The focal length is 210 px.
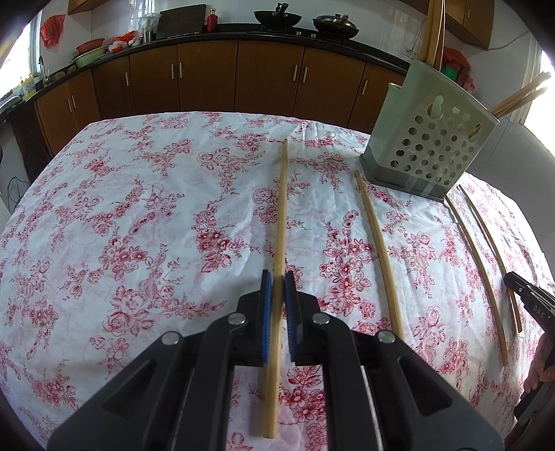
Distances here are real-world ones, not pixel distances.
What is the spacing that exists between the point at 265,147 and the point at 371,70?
126.1 cm

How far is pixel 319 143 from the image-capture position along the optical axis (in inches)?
9.86

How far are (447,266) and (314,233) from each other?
5.57 inches

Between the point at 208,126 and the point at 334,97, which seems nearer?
the point at 208,126

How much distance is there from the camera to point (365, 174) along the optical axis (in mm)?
223

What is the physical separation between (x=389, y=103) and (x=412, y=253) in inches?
5.93

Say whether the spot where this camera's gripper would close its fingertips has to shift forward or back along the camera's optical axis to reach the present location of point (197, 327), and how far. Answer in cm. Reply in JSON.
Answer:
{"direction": "back", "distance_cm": 2.5}

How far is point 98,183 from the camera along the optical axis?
16.3cm

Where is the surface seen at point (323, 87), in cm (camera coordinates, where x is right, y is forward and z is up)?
(28.6, 107.4, 84.5)

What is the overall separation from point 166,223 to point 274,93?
1.27 m

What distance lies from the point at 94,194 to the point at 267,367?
0.21m

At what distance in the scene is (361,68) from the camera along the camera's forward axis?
940mm

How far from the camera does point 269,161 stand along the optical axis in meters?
0.21

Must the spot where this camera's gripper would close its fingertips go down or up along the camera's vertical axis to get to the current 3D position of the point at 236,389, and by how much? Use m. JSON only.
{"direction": "down", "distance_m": 0.051}

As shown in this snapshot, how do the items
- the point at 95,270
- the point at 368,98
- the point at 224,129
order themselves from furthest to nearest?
the point at 368,98
the point at 224,129
the point at 95,270

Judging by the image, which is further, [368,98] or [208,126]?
[368,98]

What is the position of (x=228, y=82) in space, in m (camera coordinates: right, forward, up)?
(-0.290, 1.056, 0.870)

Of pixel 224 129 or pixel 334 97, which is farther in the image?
pixel 334 97

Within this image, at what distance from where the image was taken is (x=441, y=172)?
0.19 metres

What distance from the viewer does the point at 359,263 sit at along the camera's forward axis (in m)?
0.15

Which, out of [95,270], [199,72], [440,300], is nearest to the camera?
[95,270]

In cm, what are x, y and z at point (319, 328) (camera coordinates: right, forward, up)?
(1.5, 6.8, -3.6)

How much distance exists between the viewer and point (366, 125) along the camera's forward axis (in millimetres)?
1254

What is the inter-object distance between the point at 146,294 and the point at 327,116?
1.42 metres

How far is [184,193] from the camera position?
0.550 ft

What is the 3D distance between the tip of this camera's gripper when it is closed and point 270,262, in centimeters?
1.4

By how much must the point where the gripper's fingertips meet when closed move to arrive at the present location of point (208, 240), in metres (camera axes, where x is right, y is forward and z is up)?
(-0.047, 0.012, 0.025)
